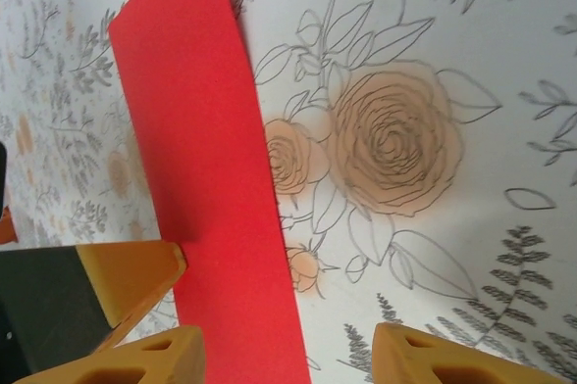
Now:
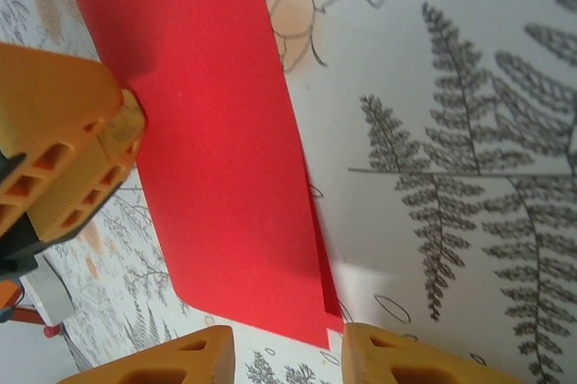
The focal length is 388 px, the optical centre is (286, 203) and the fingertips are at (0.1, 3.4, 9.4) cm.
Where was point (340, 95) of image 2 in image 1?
[332, 317]
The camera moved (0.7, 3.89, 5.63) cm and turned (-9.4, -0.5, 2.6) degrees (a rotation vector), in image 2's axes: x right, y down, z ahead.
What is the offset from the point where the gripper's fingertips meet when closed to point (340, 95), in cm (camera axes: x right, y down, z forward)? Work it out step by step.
Match in image 1: (332, 317)
Lens distortion: small
Without the rotation = (332, 317) rotated by (9.4, 0.5, -2.6) degrees = (337, 248)
Disparity in y = 248 - 95 = 153 px
Pixels from centre = 248 - 203 = 45 px
Depth = (focal length * move down - pixels from centre * move ahead) / disparity = (388 * 3.89 - 45 * 5.63) / 153 = (1509.32 - 253.35) / 153 = 1255.97 / 153 = 8.2 cm
Right of the camera = (x - centre x) * depth / focal length = (340 - 286) * 8.2 / 388 = 1.1 cm
Down from the camera = (y - centre y) * depth / focal length = (95 - 203) * 8.2 / 388 = -2.3 cm
From the fingertips = (right, down, depth) - fingertips = (1.1, -2.3, 8.2) - (0.1, 3.4, 9.4) = (1.0, -5.7, -1.2) cm
Would closing now pinch that exact spot? no
